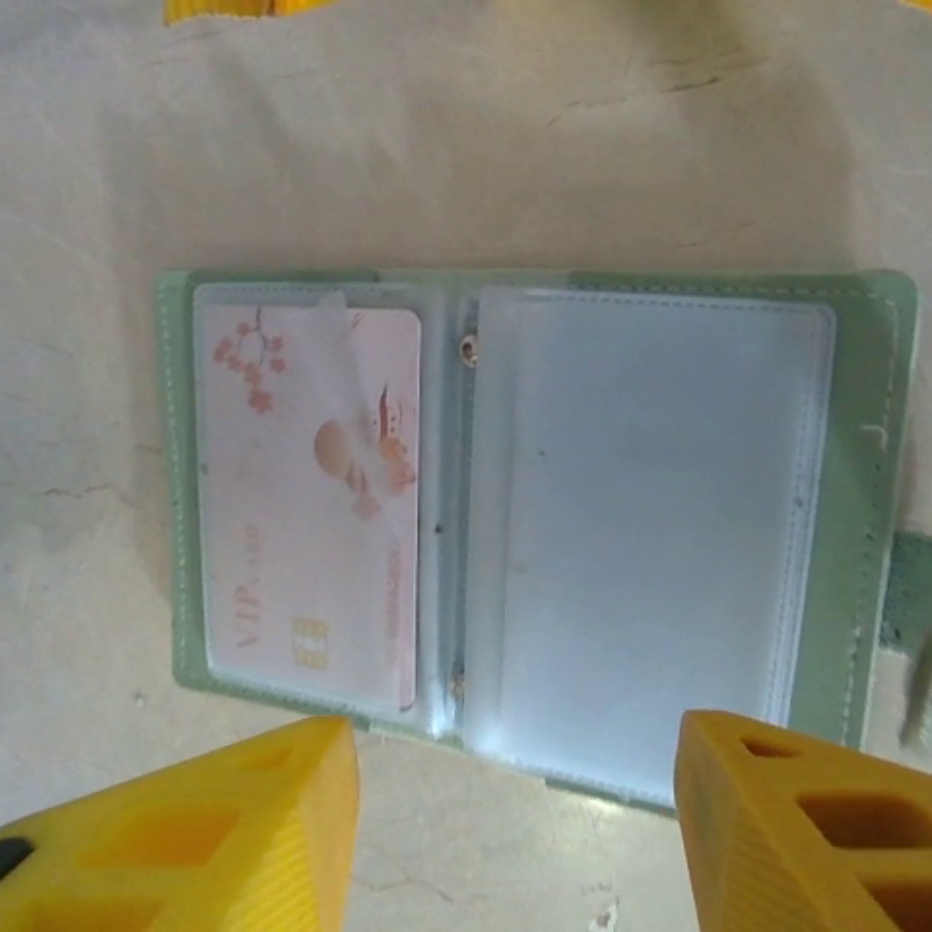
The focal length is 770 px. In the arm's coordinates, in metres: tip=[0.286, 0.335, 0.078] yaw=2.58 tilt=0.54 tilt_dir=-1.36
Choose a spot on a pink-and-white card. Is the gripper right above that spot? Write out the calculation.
Pink-and-white card: pixel (307, 505)
Spot straight below the gripper: (623, 632)
Gap right in the picture ~ -0.070 m
Gap up in the picture ~ 0.021 m
Picture right, in the arm's axes = (cos(yaw), sin(yaw)) = (cos(2.58), sin(2.58)) = (-0.846, 0.533)
Picture up, in the arm's axes = (-sin(yaw), cos(yaw)) = (-0.533, -0.846)
Move = gap right * picture right + gap up * picture up = -0.070 * (-0.846, 0.533) + 0.021 * (-0.533, -0.846) = (0.048, -0.055) m
New position = tip + move = (0.286, 0.335) + (0.048, -0.055) = (0.334, 0.280) m
Length of the move = sqrt(0.048**2 + (-0.055)**2) = 0.073 m
Lined up (within 0.02 m)? 0.073 >= 0.02, so no
